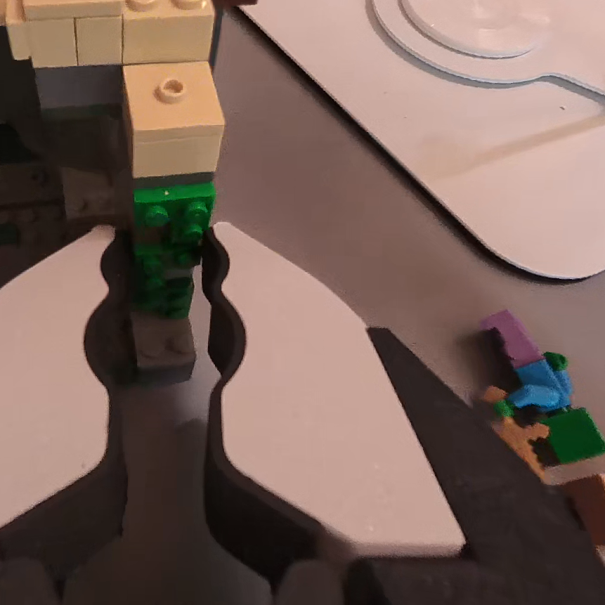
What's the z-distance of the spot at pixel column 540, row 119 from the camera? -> Around 9.7 inches.
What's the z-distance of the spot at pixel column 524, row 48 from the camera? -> Around 10.0 inches.
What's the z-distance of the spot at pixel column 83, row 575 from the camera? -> Around 5.2 inches.
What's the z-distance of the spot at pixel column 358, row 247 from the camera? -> Around 7.9 inches.
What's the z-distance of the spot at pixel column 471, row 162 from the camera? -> Around 8.9 inches.
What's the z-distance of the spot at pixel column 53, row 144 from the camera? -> Around 4.8 inches.
